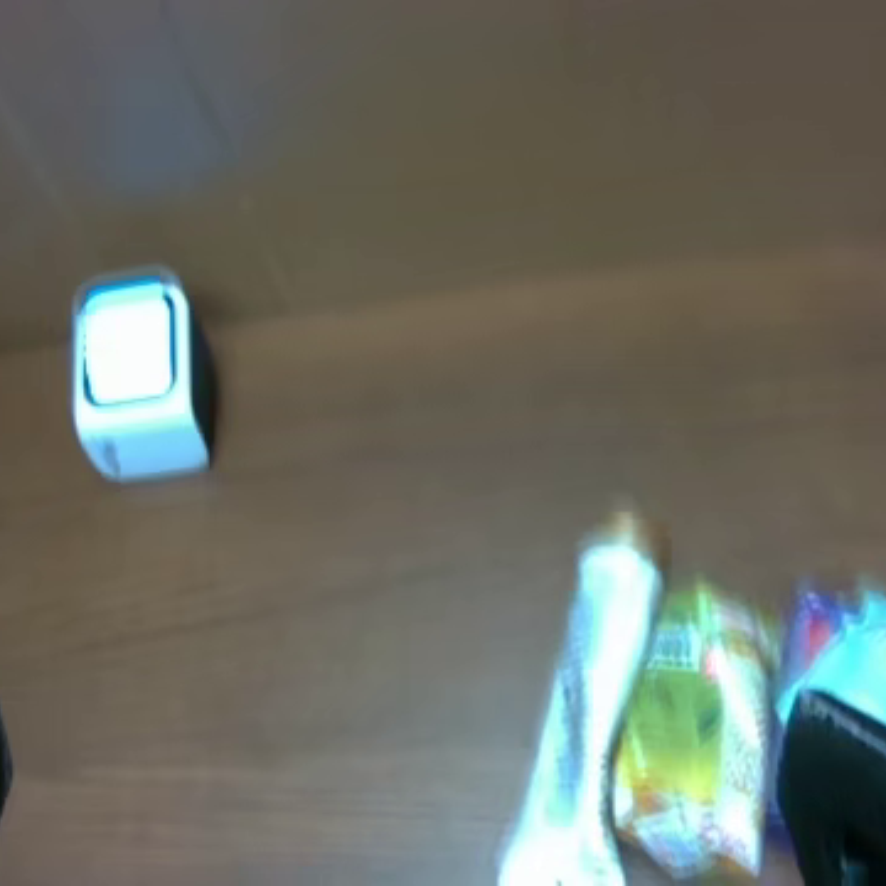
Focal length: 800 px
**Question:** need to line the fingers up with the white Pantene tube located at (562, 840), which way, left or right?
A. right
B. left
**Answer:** A

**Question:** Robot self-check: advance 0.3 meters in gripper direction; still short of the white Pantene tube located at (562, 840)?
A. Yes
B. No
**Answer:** B

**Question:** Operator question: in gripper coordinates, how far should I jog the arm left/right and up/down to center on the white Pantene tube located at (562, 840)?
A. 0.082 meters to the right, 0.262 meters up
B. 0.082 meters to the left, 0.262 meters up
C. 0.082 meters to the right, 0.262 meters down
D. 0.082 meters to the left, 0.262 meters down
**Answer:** C

